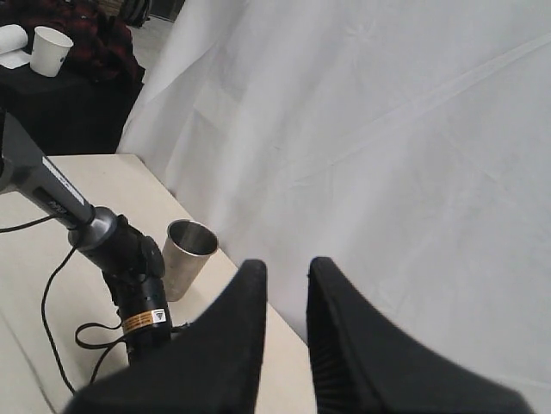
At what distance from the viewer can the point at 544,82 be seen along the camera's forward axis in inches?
22.72

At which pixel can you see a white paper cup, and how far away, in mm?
(50, 50), 909 mm

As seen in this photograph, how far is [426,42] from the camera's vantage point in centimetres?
66.0

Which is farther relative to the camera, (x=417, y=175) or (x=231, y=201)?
(x=231, y=201)

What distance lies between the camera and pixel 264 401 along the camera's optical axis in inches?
26.08

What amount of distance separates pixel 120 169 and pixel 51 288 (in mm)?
386

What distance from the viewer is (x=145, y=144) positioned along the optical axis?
3.372 ft

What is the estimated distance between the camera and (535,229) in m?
0.594

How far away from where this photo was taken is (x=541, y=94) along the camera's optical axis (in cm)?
57.9

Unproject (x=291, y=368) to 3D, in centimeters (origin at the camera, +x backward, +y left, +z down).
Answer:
(-74.3, -3.0, 31.1)

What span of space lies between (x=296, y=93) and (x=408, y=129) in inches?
8.62

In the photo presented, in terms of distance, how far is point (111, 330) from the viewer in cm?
63.3

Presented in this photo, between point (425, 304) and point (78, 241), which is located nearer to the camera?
point (78, 241)

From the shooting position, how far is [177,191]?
0.979 meters

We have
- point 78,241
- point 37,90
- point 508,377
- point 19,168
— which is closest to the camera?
point 19,168

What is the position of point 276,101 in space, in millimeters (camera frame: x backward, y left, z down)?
(-810, -4, -169)

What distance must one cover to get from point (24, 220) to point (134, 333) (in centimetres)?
37.8

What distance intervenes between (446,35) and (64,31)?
32.93 inches
